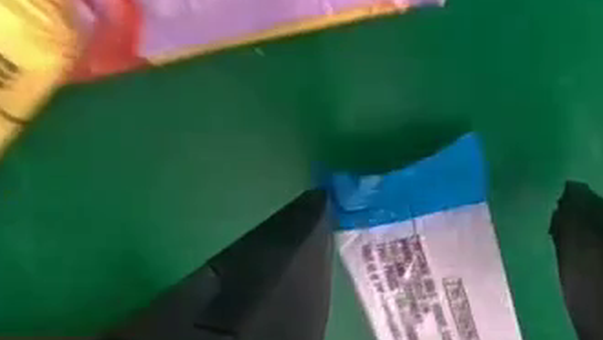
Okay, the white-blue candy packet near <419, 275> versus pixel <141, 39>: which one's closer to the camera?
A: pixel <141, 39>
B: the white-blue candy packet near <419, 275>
A
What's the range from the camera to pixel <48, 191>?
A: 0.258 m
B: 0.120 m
B
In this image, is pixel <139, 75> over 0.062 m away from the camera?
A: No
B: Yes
B
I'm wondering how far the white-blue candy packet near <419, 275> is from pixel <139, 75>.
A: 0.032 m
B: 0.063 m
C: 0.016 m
B
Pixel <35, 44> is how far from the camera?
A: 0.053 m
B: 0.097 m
B
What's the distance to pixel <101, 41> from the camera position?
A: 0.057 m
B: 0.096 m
B
